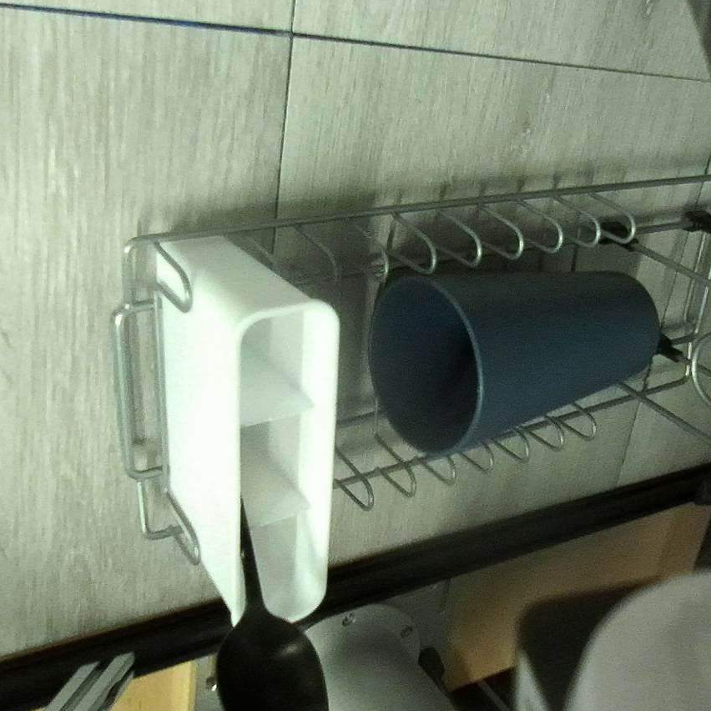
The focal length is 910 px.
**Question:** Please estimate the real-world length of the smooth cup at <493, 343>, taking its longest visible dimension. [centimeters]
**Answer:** Around 15.6 cm long.

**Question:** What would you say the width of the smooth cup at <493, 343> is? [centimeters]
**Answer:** roughly 7.7 cm

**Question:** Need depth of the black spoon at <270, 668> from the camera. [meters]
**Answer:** 0.347 m from the camera.

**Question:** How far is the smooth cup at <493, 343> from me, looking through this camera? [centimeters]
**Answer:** 42.0 cm.

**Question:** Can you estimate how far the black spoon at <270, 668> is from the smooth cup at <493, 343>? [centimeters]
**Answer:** 17.1 cm

